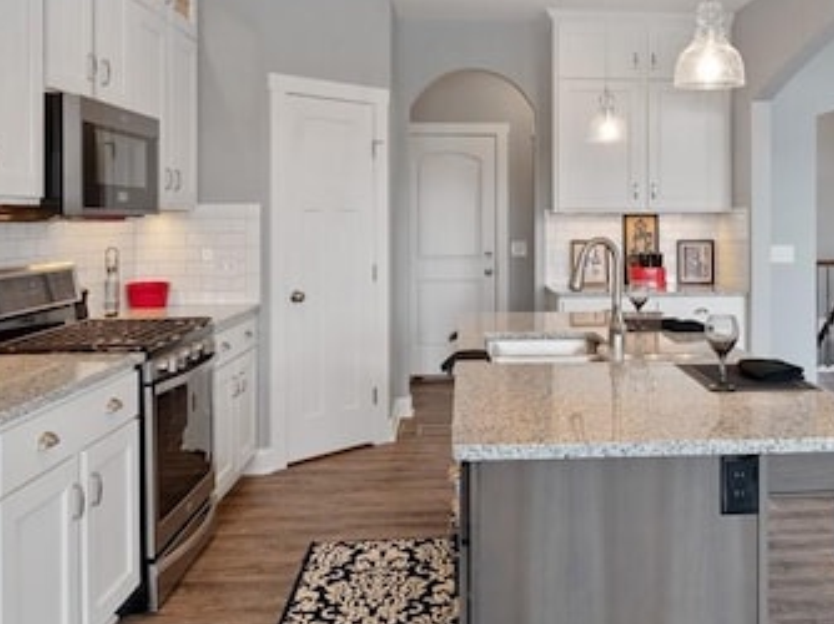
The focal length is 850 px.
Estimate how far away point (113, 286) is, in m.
4.02
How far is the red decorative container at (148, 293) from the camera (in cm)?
419.1
